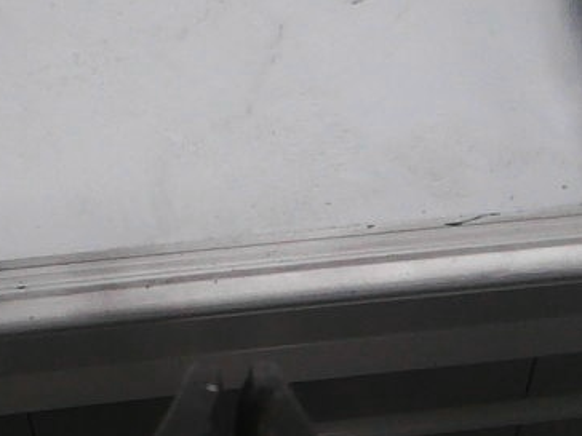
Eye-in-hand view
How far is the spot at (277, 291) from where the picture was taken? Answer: Seen from the camera, the spot at (277, 291) lies at a depth of 0.195 m.
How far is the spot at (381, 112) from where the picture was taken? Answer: Seen from the camera, the spot at (381, 112) lies at a depth of 0.215 m.
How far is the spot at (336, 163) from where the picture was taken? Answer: Seen from the camera, the spot at (336, 163) lies at a depth of 0.212 m.
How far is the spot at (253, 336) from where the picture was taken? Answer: Seen from the camera, the spot at (253, 336) lies at a depth of 0.196 m.
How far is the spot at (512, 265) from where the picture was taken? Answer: Seen from the camera, the spot at (512, 265) lies at a depth of 0.205 m.
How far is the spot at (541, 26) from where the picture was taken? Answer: Seen from the camera, the spot at (541, 26) lies at a depth of 0.226 m.
